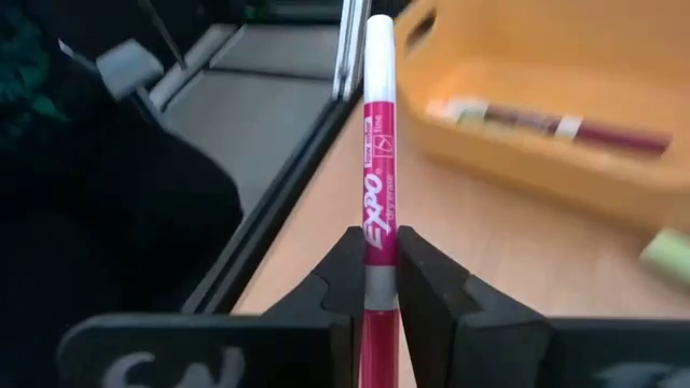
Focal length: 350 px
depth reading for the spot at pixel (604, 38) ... 9.5 inches.
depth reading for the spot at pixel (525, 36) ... 10.6 inches.
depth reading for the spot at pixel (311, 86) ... 63.3 inches.
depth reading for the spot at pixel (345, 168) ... 10.7 inches.
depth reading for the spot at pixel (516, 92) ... 10.5 inches.
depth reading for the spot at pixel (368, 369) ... 4.1 inches.
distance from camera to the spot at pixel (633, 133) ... 8.6 inches.
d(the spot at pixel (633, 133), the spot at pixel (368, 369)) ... 8.9 inches.
